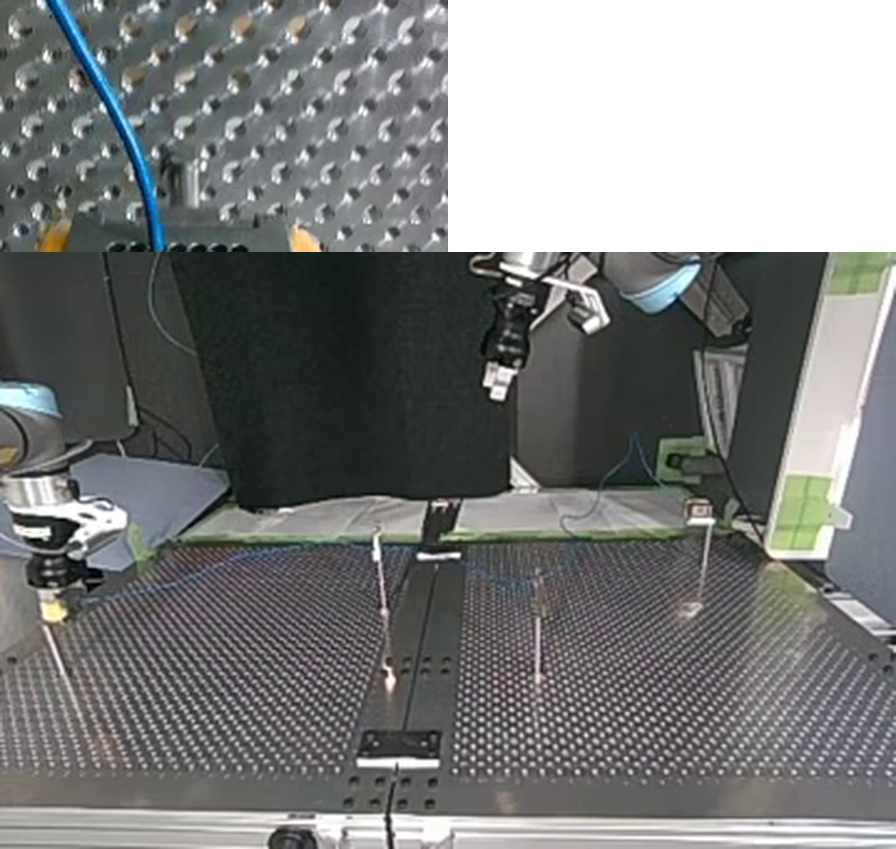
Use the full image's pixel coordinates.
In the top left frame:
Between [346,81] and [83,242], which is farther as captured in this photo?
[346,81]

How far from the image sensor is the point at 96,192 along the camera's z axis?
0.27 m

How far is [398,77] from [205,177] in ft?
0.28

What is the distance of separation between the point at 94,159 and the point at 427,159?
0.13m

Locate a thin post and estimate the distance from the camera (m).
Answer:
(183, 181), 0.255 m

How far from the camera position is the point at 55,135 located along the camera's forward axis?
0.836 feet

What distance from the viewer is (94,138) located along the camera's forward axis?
25.6 centimetres

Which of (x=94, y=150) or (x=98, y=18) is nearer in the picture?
(x=98, y=18)

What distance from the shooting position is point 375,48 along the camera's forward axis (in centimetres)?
24.8

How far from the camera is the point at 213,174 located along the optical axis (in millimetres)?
268

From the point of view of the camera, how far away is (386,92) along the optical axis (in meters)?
0.26

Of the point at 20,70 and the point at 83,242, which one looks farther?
the point at 20,70

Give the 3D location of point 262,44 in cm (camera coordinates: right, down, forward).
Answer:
(1.4, -3.0, 24.3)

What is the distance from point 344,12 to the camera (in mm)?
240

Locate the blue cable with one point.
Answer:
(79, 55)

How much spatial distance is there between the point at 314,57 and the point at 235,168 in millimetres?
56

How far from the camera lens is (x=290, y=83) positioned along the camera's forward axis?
25.1 cm

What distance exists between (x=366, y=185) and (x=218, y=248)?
169 mm

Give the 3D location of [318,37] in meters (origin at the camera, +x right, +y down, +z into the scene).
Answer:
(0.034, -0.032, 0.244)
